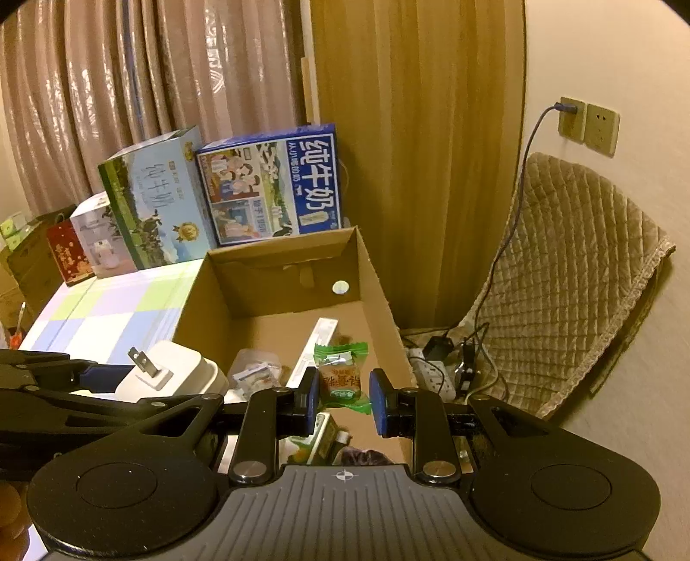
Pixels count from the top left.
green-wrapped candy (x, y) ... (340, 378)
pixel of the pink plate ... Not in this picture
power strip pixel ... (431, 375)
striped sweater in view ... False
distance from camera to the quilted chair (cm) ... 49.7
